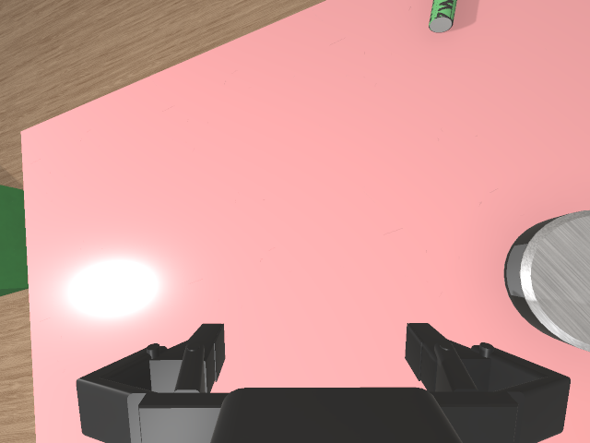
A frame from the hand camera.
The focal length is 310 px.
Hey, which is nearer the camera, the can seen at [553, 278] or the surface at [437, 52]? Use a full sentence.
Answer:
Comparing the can seen at [553, 278] and the surface at [437, 52], the smaller distance from the camera belongs to the can seen at [553, 278].
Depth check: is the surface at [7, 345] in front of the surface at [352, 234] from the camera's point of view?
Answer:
No.
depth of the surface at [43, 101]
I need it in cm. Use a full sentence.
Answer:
The camera sees the surface at [43, 101] at a depth of 159.2cm.
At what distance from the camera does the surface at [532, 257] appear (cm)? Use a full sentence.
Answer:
The camera sees the surface at [532, 257] at a depth of 19.2cm.
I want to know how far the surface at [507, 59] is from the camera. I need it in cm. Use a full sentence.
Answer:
Relative to the camera, the surface at [507, 59] sits at a depth of 24.4cm.
